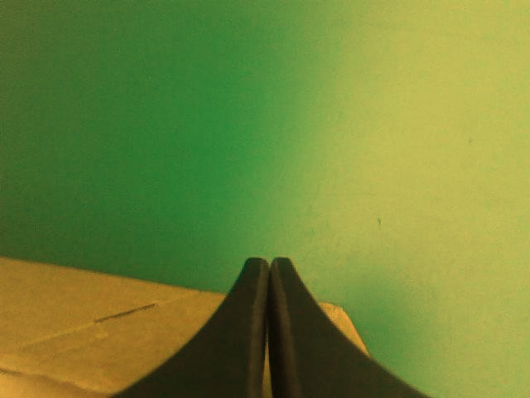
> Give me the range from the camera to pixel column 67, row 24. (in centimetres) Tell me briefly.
About 41 cm from the camera.
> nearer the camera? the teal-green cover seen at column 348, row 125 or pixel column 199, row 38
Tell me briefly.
The teal-green cover seen at column 348, row 125.
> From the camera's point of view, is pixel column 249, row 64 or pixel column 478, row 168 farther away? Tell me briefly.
I think pixel column 249, row 64.
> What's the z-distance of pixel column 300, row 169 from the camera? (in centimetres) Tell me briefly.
Looks like 31 cm.
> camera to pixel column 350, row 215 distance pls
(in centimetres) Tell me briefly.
30 cm, roughly.
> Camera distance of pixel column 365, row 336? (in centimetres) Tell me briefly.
28 cm, roughly.
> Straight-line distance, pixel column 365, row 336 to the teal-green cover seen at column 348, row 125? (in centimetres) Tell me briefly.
About 15 cm.
